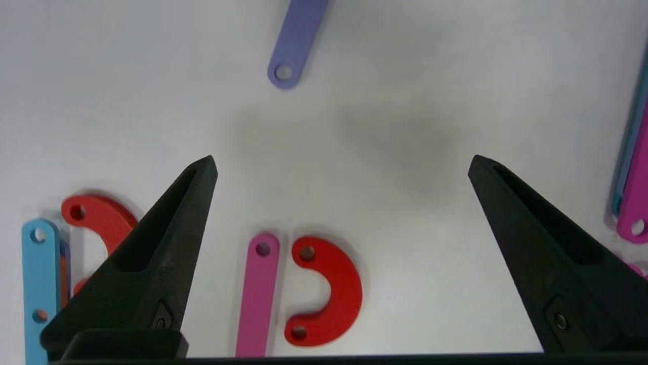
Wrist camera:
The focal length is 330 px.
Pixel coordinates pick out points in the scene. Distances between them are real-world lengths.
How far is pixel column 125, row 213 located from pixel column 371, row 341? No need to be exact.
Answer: 17 cm.
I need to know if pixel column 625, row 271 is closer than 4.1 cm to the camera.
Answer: No.
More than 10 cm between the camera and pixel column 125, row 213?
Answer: Yes.
